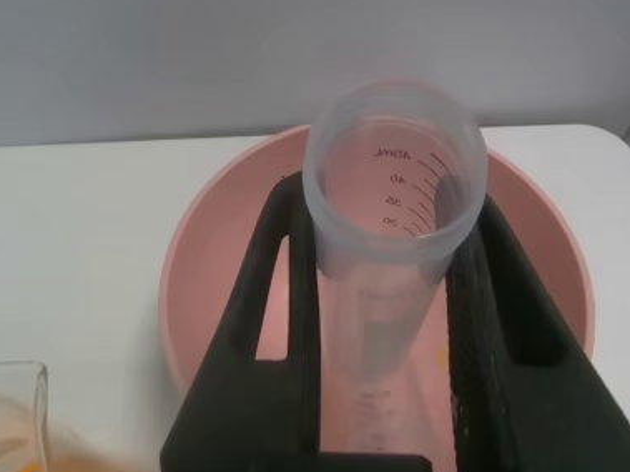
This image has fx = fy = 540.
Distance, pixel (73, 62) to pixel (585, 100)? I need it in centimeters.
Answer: Around 28.5 cm.
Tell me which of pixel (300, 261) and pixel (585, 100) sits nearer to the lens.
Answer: Pixel (300, 261).
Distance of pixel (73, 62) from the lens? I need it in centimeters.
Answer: Around 27.6 cm.
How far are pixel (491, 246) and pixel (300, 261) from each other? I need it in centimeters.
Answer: Around 3.5 cm.
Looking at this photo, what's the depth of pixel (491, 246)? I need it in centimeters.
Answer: Around 9.7 cm.
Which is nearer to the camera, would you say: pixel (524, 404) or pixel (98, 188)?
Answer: Pixel (524, 404).
